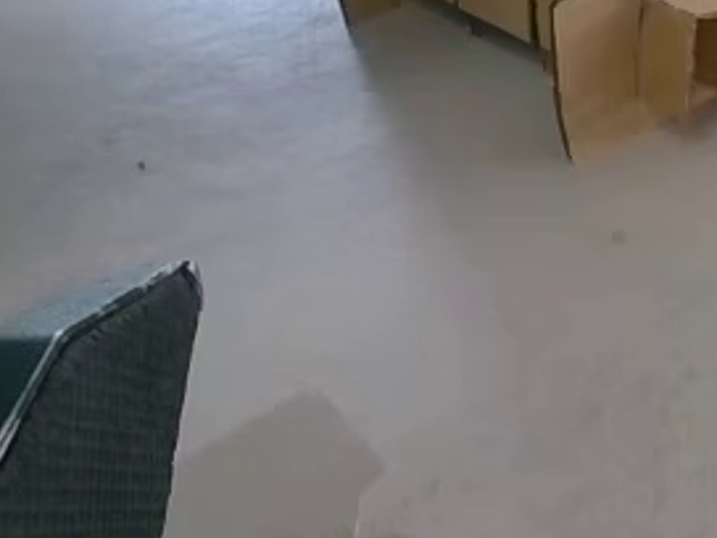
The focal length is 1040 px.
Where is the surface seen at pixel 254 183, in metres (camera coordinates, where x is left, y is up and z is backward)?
(0.031, 0.026, -0.318)

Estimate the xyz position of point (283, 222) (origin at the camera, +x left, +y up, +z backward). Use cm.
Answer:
(2.1, 1.3, -29.9)

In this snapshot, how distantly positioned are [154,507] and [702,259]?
181 mm

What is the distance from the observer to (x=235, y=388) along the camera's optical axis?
0.247 meters

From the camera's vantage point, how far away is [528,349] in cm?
23.4

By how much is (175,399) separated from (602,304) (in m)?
0.159

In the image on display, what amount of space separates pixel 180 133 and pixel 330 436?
6.14 inches

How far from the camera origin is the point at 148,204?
319 mm

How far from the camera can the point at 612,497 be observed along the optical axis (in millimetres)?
194

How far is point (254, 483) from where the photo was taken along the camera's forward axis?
8.70 inches

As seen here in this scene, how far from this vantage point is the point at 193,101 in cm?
36.5

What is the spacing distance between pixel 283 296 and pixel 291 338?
0.018 m

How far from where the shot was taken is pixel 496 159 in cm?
29.9

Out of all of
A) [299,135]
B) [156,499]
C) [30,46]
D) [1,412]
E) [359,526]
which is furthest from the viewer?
[30,46]

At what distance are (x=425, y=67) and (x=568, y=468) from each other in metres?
0.182

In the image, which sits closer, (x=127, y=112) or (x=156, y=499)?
(x=156, y=499)

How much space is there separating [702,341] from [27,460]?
0.179m

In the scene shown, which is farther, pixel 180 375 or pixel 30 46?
pixel 30 46

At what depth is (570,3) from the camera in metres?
0.254

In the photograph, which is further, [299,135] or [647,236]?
[299,135]

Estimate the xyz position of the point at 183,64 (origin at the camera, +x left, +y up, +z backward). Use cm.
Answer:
(6.4, 7.6, -39.0)

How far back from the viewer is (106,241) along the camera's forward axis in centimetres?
30.6

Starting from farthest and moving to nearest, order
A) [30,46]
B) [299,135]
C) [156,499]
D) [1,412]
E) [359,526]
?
[30,46] → [299,135] → [359,526] → [156,499] → [1,412]
